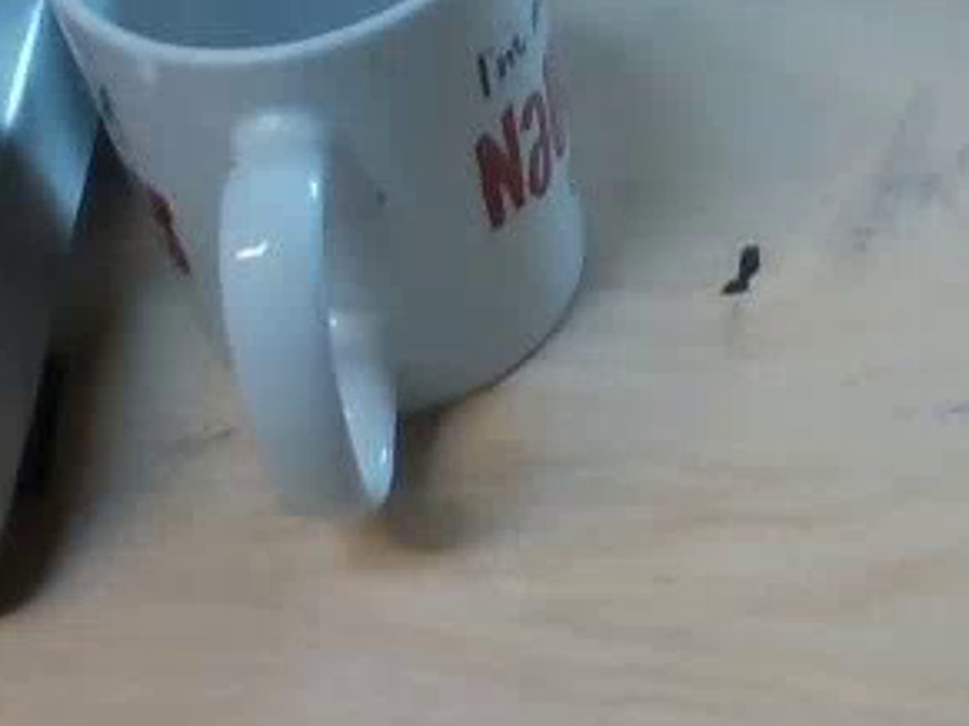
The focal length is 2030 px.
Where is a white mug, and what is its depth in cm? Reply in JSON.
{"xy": [331, 64], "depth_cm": 31.5}
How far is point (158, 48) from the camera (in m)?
0.317
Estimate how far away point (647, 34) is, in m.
0.445
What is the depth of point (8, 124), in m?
0.376
